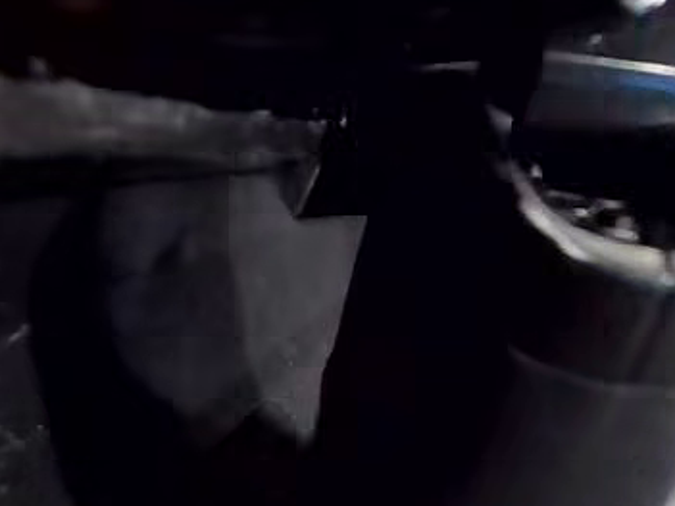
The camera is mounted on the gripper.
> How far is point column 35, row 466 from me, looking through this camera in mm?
~58 millimetres
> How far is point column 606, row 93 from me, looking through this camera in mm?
~48 millimetres
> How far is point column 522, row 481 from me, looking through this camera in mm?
~53 millimetres
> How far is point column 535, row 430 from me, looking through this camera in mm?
~51 millimetres
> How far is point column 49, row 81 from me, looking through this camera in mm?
~51 millimetres
